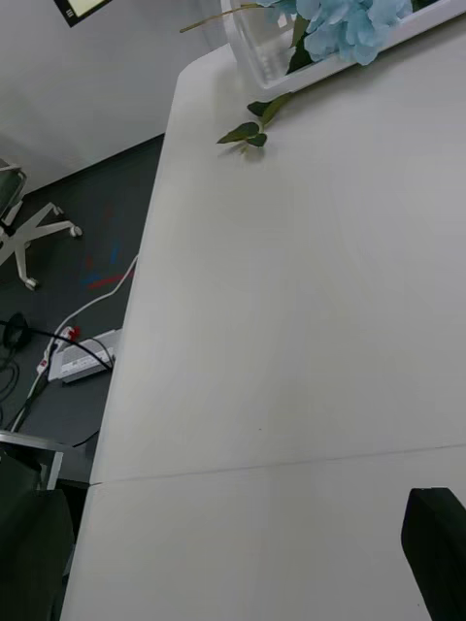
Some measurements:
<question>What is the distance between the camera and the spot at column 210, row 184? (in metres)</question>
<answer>0.532</answer>
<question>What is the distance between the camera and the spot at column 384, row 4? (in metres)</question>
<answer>0.457</answer>
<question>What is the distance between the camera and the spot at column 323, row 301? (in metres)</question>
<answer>0.341</answer>
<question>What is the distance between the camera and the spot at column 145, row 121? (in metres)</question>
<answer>2.422</answer>
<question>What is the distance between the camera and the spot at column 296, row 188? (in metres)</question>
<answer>0.446</answer>
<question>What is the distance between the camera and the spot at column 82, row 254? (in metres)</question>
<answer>2.098</answer>
